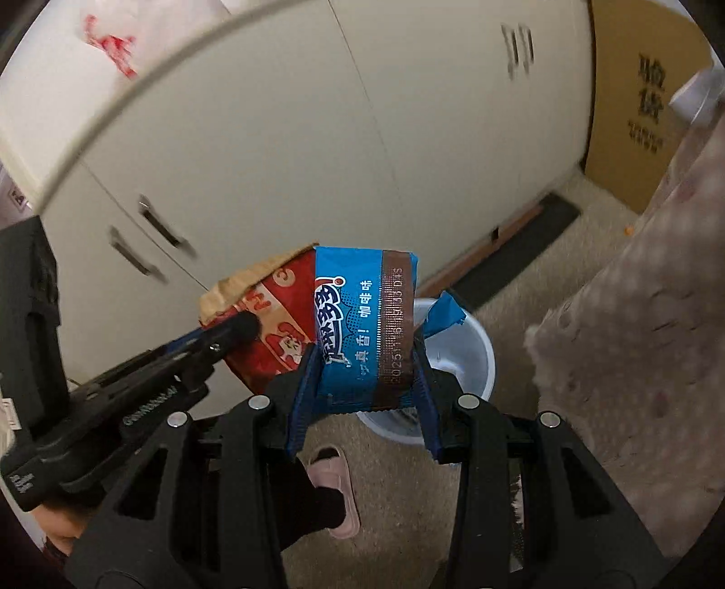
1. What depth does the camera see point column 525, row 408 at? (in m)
0.529 m
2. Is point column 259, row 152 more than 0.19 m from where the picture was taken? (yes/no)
Yes
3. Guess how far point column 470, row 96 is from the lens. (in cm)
42.0 cm
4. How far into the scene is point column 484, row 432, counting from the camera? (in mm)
62 mm
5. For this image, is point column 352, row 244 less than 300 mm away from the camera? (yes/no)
No
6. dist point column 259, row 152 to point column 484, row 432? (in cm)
38.9 cm
